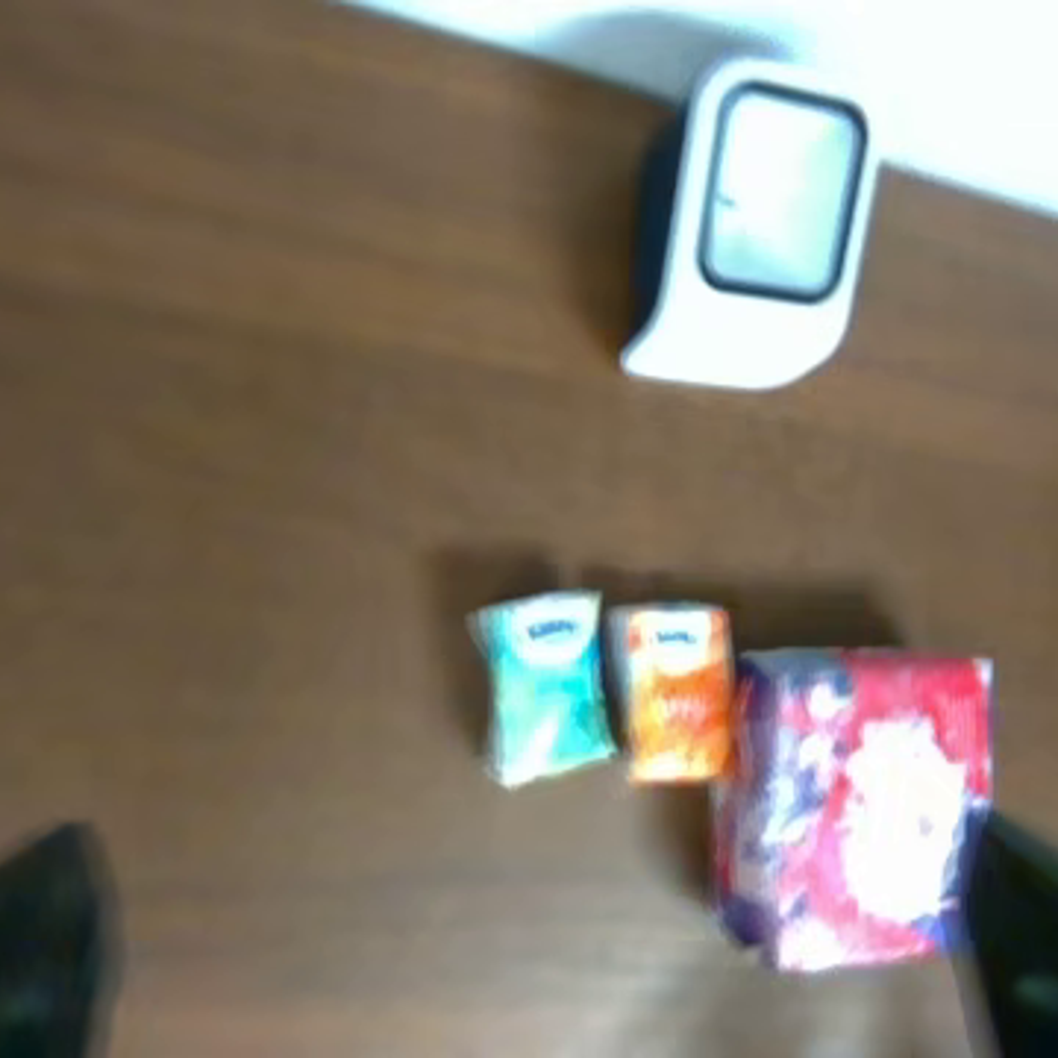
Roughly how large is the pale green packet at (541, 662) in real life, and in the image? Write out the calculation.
Physical span: about 7.5 cm
Edge pixels: (533, 598), (555, 773)
Apparent span = sqrt((555 - 533)^2 + (773 - 598)^2) = 176 px
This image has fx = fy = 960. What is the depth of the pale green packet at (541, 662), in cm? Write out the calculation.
Distance from the camera = focal length * physical span / apparent span = 960 * 7.5 / 176 = 40.9 cm
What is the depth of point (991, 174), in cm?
51.5
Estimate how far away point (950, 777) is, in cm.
42.4
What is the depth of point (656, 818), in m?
0.446
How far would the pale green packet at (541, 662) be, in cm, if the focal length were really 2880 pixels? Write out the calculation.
Distance from the camera = focal length * physical span / apparent span = 2880 * 7.5 / 176 = 122.7 cm
